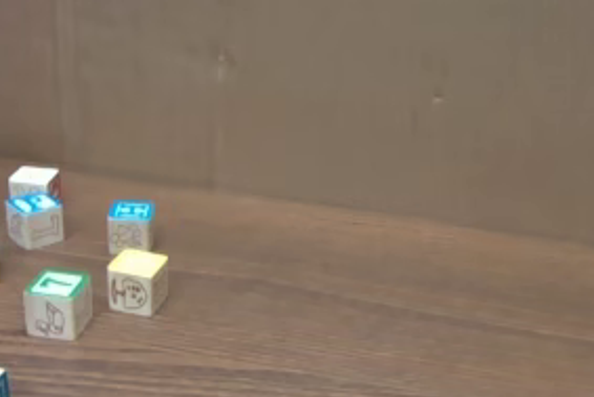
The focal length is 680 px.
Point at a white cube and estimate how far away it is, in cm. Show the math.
Location: (32, 209)
Endpoints: (7, 221), (61, 221)
Size in pixels = 61 - 7 = 54 px
Real size ≈ 3.8 cm
Distance = focal length * real size / size in pixels = 680 * 3.8 / 54 = 47.9 cm
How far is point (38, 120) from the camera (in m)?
0.643
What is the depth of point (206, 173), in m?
0.644
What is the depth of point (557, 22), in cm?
56.0
